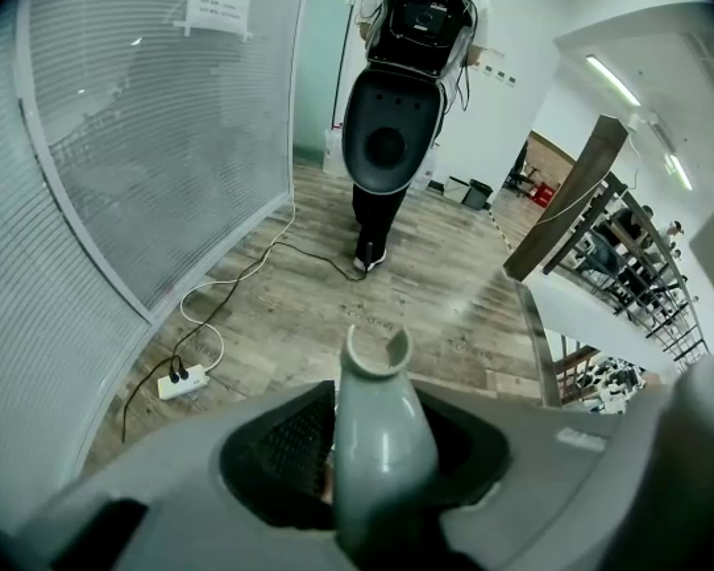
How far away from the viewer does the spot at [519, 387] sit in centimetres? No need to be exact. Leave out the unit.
79
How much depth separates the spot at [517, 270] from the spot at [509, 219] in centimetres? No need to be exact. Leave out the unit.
103
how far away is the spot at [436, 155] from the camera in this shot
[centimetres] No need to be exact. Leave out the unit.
194
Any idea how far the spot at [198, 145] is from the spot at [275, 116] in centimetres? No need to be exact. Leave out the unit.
61
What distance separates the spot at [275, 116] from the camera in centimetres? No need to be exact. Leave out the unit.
99
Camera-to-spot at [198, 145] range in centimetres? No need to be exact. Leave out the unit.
64
